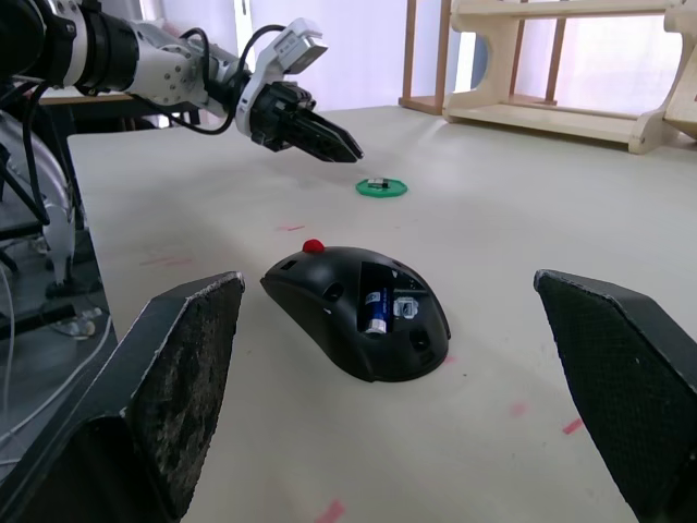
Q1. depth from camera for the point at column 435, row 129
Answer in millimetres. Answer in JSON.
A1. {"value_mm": 747}

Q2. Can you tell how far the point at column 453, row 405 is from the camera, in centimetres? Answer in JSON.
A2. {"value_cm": 18}

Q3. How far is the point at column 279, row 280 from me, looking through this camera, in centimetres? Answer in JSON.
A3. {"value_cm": 23}

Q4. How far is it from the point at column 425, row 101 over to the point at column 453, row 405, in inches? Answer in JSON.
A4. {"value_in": 31}

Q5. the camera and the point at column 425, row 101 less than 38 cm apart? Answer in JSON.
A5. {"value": false}

